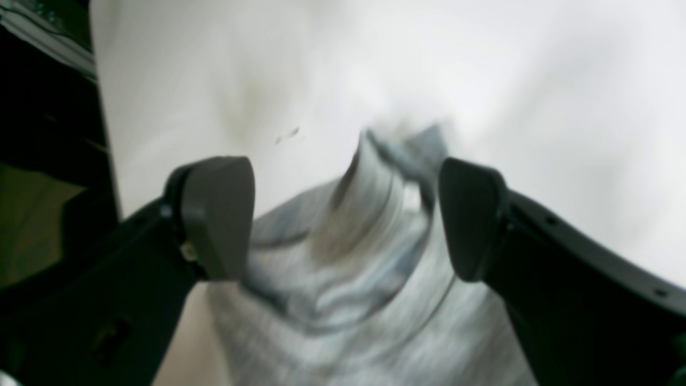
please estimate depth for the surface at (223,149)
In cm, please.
28.4 centimetres

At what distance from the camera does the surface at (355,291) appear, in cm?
21.0 centimetres

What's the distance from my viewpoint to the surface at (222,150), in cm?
28.4 centimetres

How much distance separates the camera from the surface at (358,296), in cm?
20.9 centimetres

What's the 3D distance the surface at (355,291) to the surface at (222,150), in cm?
18.3 centimetres

